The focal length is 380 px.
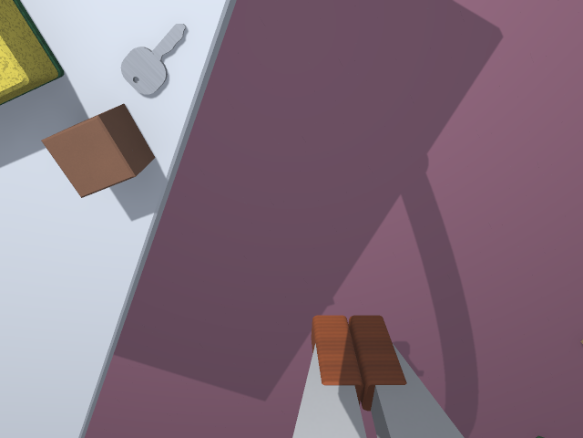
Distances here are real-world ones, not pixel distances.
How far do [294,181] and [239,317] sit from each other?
63.8cm

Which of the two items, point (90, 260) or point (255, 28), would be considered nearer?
point (90, 260)

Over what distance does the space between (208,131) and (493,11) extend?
0.89 m

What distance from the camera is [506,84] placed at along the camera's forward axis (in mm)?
1132

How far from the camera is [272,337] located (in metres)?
1.60

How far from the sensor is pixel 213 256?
141.1 centimetres

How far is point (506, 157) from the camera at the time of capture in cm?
123.7

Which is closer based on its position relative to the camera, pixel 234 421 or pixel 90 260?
pixel 90 260

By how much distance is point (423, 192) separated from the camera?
1294 mm

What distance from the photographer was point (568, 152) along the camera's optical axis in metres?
1.23

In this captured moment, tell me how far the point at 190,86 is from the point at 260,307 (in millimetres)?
1354

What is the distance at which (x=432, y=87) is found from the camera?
1136 mm

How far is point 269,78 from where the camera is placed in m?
1.12

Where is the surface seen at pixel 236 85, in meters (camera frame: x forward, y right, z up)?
(1.132, -0.166, 0.402)

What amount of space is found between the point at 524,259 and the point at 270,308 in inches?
39.18

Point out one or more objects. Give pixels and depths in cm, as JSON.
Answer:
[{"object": "key", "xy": [150, 63], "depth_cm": 23.4}, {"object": "block", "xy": [100, 151], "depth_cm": 22.2}]

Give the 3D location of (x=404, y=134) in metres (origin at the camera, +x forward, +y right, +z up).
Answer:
(1.201, 0.360, 0.269)

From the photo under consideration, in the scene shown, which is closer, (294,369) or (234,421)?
(294,369)
